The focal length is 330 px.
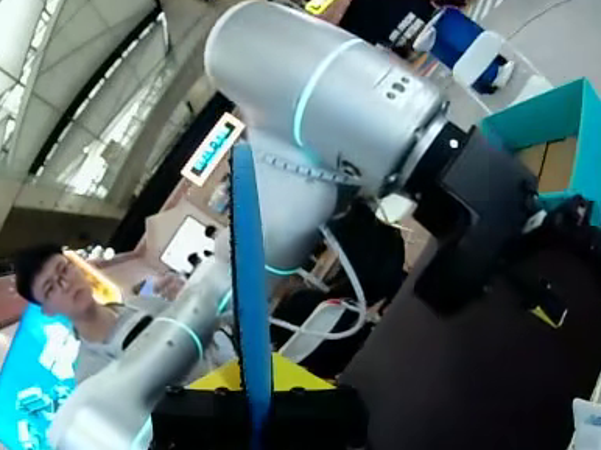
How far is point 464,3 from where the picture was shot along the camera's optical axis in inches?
193.63

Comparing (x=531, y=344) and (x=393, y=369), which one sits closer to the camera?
(x=531, y=344)

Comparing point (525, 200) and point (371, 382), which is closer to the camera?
point (525, 200)

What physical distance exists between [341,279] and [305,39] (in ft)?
5.66

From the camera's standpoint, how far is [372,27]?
17.789ft

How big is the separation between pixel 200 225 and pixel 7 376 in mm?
5682

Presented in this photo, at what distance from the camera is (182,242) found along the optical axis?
6441mm

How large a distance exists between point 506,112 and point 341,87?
71.2 cm

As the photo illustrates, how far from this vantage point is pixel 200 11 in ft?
17.28

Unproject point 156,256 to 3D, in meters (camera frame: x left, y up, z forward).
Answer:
(3.113, -0.671, 6.613)

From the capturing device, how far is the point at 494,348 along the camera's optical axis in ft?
1.66

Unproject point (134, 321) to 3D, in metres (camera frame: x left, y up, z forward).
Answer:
(0.476, -0.281, 0.835)

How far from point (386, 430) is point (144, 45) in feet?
21.90

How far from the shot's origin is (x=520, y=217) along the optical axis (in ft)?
0.56

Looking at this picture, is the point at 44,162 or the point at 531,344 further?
the point at 44,162

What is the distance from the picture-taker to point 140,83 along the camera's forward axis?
5.62 metres

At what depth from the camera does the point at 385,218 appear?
219.3 cm

